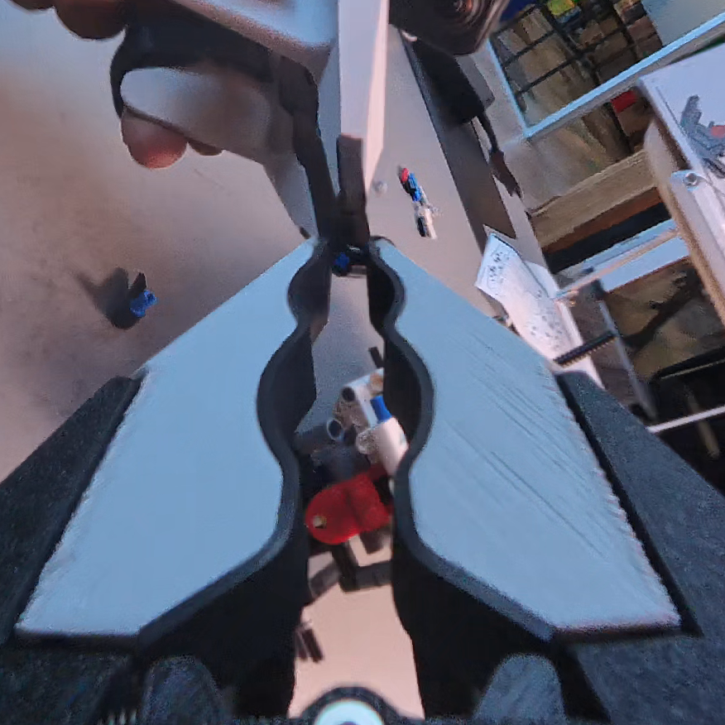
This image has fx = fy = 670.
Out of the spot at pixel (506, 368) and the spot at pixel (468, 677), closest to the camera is the spot at pixel (468, 677).
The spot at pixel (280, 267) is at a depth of 12cm.
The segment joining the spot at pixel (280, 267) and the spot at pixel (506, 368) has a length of 5cm.
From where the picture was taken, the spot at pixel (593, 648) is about 6cm away.
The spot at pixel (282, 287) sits 11cm from the camera.
